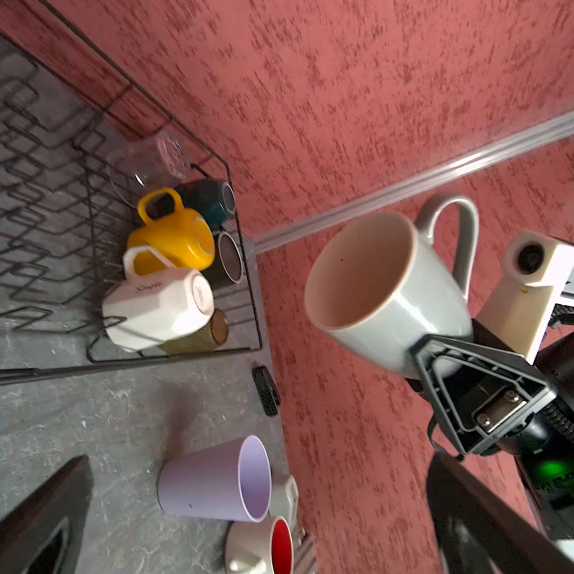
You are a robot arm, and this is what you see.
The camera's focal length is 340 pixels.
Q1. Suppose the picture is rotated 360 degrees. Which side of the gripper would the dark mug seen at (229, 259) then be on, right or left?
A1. left

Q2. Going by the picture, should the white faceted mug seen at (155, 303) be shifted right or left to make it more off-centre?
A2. left

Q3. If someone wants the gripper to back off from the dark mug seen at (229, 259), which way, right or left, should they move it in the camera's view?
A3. right

